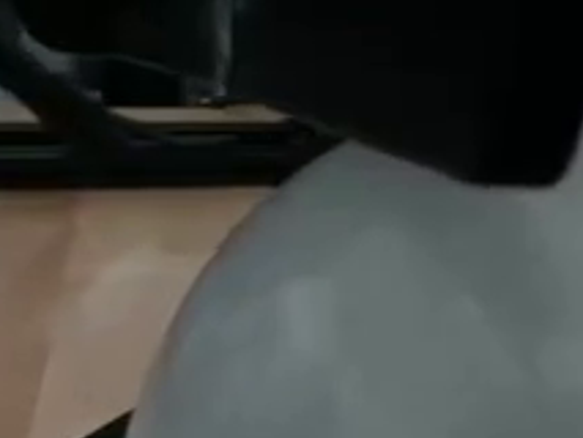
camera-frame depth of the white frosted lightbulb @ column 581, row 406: 5.2 cm
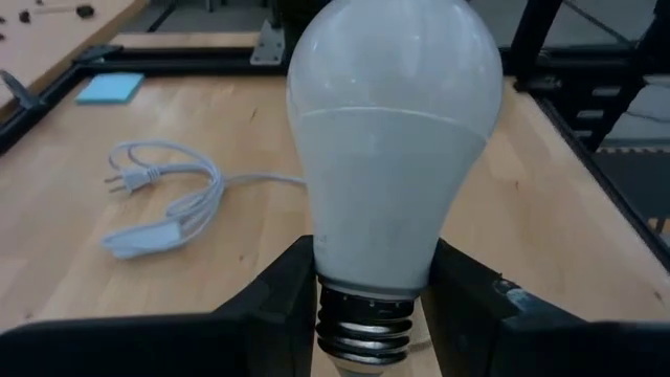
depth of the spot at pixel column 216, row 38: 64.0 cm
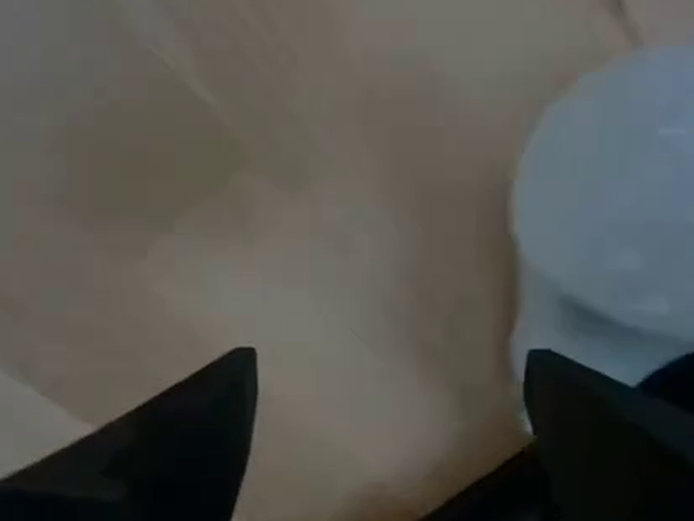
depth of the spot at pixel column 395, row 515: 18.2 cm
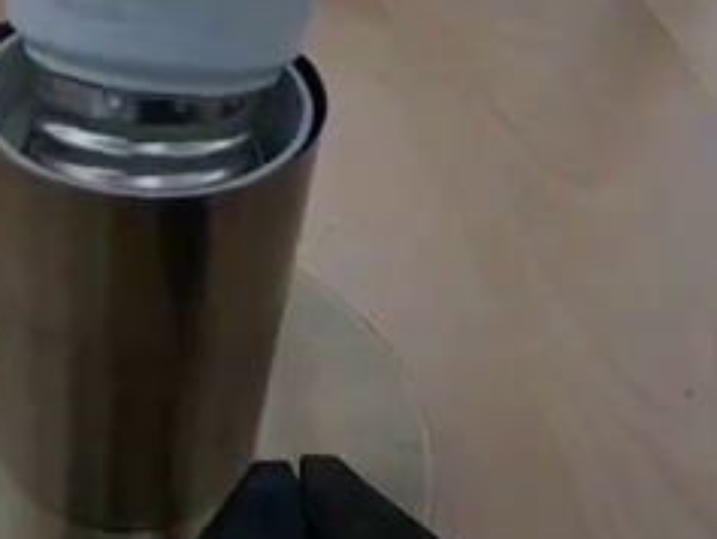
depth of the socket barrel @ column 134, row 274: 10.8 cm
